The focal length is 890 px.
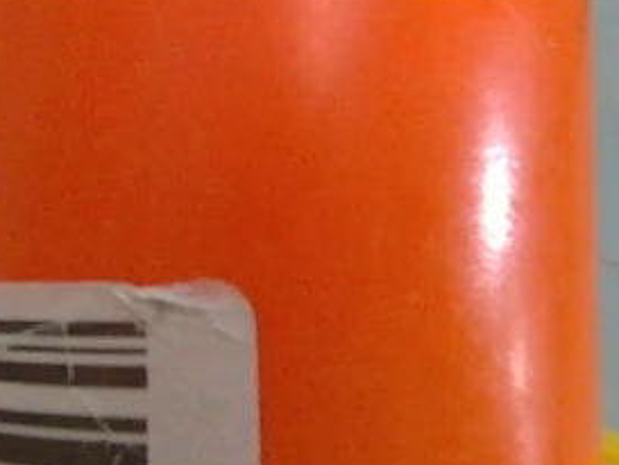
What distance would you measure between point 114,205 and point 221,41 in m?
0.01

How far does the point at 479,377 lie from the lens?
55 mm

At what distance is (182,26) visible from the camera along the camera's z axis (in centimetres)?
5.1

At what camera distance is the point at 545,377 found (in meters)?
0.06

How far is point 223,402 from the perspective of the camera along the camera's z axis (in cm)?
5.2

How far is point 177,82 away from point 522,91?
0.02m

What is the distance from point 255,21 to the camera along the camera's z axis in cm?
5.1

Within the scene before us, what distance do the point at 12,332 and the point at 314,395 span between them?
0.73 inches

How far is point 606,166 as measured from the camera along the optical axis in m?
0.41

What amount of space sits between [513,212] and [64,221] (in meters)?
0.03

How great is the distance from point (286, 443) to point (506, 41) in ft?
0.09

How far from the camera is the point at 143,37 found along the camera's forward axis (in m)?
0.05

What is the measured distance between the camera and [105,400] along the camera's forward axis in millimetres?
52

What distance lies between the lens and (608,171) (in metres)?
0.41

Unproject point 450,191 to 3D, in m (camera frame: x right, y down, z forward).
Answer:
(0.008, -0.003, 0.055)

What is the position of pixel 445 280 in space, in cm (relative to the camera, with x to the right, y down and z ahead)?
(0.8, 0.3, 5.4)

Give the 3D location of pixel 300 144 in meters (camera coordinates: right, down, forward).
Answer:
(-0.001, -0.005, 0.052)
